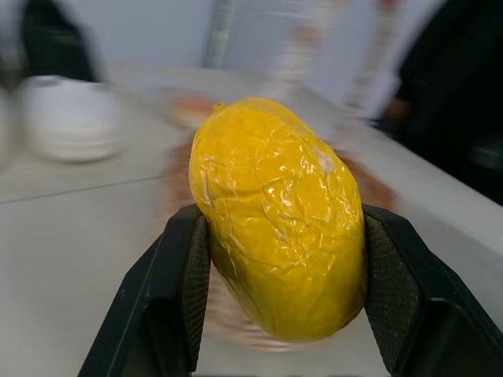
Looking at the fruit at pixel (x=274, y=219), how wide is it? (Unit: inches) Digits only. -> 1.7
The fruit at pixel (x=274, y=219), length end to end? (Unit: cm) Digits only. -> 6.8
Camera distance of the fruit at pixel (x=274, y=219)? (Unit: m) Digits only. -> 0.076
